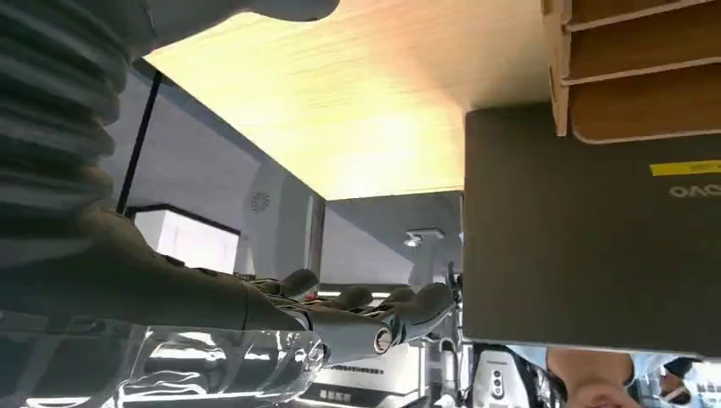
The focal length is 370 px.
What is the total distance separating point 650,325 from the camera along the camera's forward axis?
0.219m

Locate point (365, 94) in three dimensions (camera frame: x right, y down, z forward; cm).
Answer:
(0.4, -11.9, 39.0)

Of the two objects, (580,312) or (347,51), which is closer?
(580,312)

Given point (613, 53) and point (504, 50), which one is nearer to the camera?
point (613, 53)

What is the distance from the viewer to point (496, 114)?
37.1 cm

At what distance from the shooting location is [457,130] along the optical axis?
0.441 meters

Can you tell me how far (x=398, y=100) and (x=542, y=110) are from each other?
143 mm

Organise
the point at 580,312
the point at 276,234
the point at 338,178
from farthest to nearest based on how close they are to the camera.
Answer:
the point at 276,234
the point at 338,178
the point at 580,312

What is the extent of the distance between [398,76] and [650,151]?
0.734 ft

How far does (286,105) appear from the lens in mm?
417

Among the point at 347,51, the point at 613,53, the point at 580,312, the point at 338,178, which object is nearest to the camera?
the point at 613,53

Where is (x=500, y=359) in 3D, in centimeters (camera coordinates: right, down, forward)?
(70.8, 78.0, 185.9)

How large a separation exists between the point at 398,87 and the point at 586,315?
261mm

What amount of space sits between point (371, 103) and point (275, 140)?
0.157m

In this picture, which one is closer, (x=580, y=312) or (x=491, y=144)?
(x=580, y=312)

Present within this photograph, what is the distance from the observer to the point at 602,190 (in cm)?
28.4

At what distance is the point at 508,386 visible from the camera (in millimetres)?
1813

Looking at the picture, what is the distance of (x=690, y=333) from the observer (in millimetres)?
211

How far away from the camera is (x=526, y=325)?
238 millimetres

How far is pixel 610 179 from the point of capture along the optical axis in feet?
0.945

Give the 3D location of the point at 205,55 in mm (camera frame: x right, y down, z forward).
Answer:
(-147, -142, 344)

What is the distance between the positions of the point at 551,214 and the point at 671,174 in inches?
3.71

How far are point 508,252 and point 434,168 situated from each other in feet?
0.916
